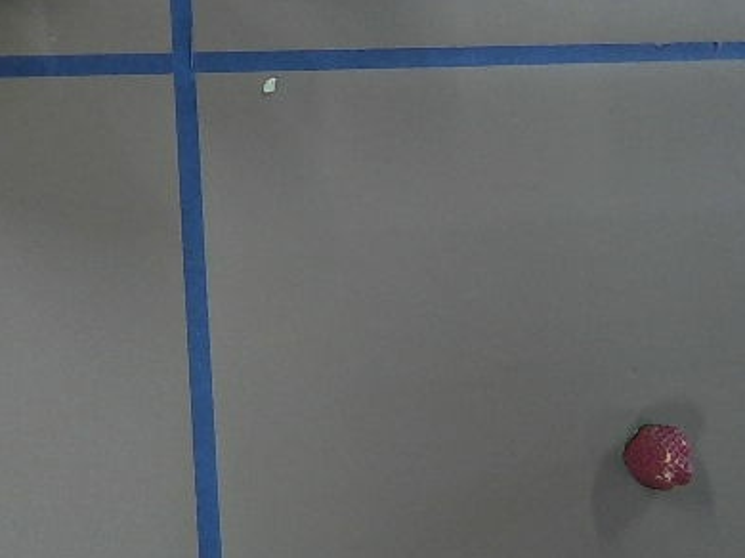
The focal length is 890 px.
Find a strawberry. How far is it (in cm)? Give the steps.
Position in the image: (656, 451)
Edges: (623, 457), (690, 457)
Size in pixels = 690 - 623 = 67 px
True size ≈ 3.0 cm
Distance = focal length · true size / size in pixels = 890 · 3.0 / 67 = 39.9 cm
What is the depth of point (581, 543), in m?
0.424
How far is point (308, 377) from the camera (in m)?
0.411
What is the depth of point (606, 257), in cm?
43.7
